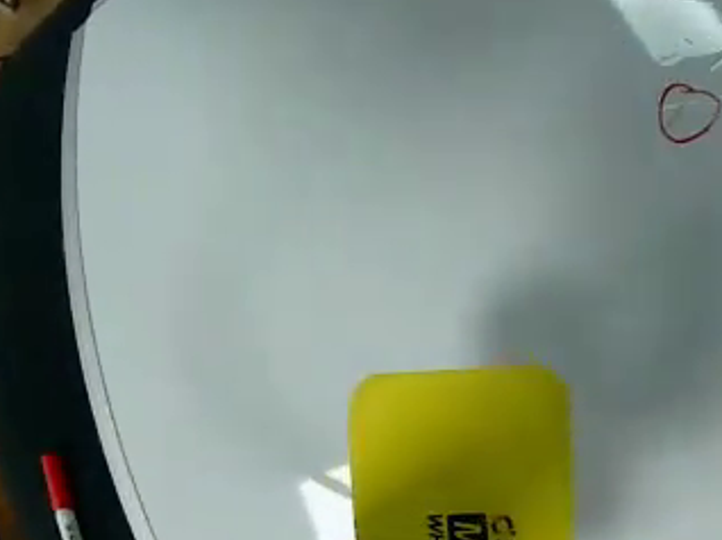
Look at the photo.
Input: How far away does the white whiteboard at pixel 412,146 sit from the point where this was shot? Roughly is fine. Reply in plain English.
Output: The camera is separated from the white whiteboard at pixel 412,146 by 21 cm.
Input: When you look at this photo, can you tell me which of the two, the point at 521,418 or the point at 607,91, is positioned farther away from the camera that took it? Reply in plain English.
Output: Looking at the point at 521,418 and the point at 607,91, the one further back is the point at 607,91.
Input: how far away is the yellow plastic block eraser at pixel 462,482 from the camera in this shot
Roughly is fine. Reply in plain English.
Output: Measured from the camera, the yellow plastic block eraser at pixel 462,482 is 9 cm away.
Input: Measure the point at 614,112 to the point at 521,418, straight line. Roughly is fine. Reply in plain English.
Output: The point at 614,112 and the point at 521,418 sit about 16 cm from each other.
